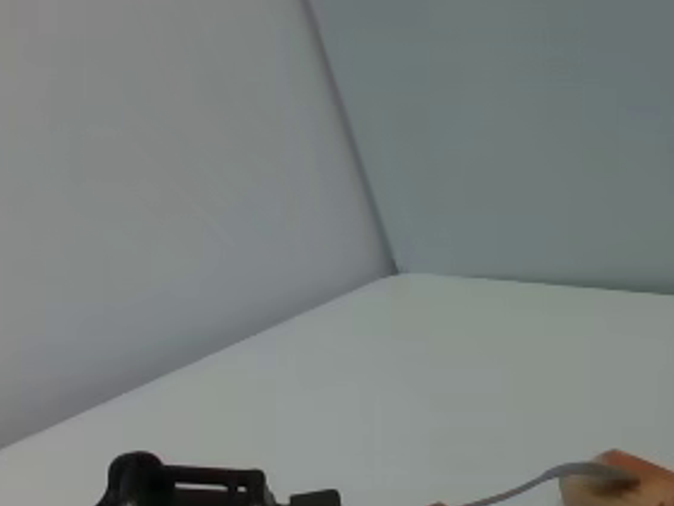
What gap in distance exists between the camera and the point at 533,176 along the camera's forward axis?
892 millimetres

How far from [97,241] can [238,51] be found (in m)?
0.164

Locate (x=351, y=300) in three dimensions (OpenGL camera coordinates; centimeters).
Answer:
(1.0, -3.4, -104.1)

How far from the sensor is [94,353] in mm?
987

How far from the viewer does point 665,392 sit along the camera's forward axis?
68.6 cm

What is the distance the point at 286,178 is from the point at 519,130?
0.707 ft

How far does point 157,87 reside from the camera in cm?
99.3

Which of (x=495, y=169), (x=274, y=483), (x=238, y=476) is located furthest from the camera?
(x=495, y=169)

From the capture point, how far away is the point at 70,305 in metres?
0.977

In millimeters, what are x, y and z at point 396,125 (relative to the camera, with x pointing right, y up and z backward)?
(41, 87, -995)

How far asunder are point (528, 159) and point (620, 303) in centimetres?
10.9

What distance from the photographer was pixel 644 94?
782 millimetres

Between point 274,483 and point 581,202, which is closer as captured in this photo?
point 274,483

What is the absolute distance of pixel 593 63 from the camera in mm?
805

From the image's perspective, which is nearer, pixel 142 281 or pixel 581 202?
pixel 581 202

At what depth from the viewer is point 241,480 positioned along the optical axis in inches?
20.64

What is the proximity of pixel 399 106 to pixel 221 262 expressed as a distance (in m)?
0.167

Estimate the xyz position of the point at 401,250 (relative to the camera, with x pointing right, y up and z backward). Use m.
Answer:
(0.047, 0.002, -1.054)

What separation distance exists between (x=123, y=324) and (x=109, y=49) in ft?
0.606

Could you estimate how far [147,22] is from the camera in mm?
987

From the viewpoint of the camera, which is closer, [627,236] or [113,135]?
[627,236]

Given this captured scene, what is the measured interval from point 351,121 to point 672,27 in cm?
34.2

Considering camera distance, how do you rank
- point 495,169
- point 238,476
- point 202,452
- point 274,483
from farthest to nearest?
1. point 495,169
2. point 202,452
3. point 274,483
4. point 238,476
